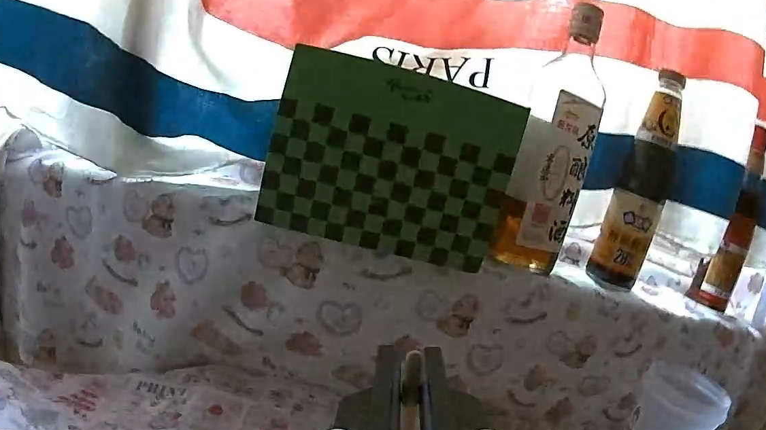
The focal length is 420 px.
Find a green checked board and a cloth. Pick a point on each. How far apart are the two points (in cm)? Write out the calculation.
Green checked board: pixel (380, 157), depth: about 28.5 cm
Cloth: pixel (63, 264), depth: about 30.5 cm
Gap in the image plane: about 32.1 cm
Depth gap = 30.5 - 28.5 = 2.0 cm
Straight-line distance = sqrt(gap in the image plane^2 + depth gap^2) = sqrt(32.1^2 + 2.0^2) = 32.2 cm
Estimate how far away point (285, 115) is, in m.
0.271
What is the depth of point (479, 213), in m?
0.303
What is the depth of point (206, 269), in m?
0.314
